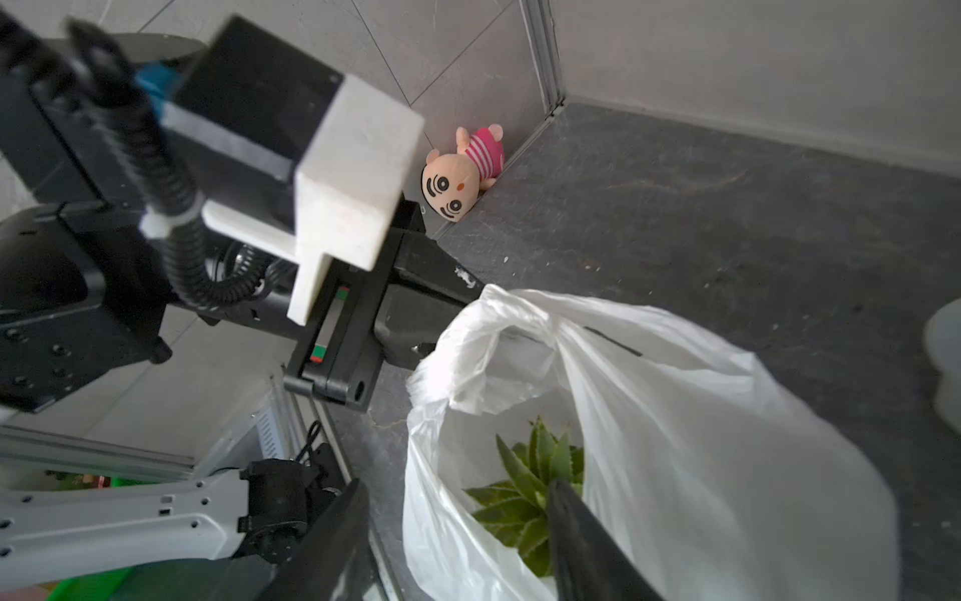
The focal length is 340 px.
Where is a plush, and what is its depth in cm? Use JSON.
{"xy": [458, 176], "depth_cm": 60.0}
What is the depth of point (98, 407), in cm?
52.8
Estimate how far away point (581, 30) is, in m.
0.572
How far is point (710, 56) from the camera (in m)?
0.452
